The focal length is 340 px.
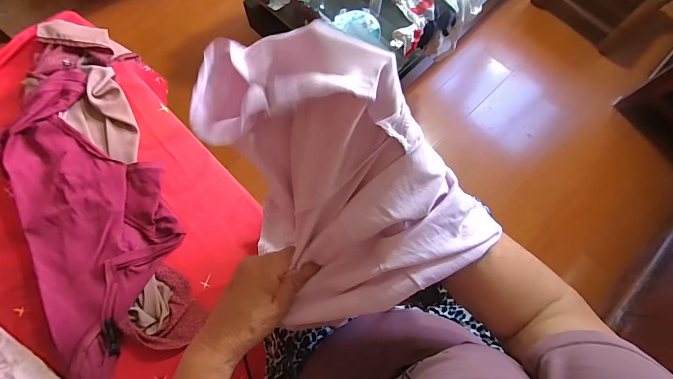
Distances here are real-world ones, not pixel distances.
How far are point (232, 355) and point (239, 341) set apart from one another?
15 mm

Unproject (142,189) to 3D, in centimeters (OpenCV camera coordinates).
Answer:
(-37.7, 0.0, 65.1)

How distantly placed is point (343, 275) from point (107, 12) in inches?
70.14

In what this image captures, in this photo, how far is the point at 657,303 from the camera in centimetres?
84.4

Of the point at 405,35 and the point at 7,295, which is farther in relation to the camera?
the point at 405,35

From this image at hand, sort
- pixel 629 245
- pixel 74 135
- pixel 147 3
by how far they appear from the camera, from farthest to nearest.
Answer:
pixel 147 3
pixel 629 245
pixel 74 135

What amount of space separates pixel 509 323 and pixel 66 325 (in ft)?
2.201

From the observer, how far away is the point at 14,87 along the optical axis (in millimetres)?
748

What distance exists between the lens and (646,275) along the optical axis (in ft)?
3.315

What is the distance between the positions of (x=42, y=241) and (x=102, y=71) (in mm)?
371

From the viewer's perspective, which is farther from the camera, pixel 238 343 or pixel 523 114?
pixel 523 114

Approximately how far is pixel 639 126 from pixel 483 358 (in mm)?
1525

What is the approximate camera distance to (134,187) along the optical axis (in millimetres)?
650

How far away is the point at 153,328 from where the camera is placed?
58.2 centimetres

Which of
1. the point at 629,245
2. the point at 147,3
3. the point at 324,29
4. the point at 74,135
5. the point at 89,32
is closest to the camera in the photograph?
the point at 324,29

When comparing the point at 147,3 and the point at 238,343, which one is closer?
the point at 238,343

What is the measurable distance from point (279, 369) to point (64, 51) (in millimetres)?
790

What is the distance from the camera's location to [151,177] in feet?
2.175

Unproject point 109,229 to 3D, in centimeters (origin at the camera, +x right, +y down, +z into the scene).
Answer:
(-42.1, 7.3, 62.0)

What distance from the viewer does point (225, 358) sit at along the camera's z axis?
306mm

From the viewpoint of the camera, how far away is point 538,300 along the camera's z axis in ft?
1.001

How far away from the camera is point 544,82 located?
1504 mm

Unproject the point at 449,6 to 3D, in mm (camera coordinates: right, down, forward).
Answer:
(299, -485, 889)
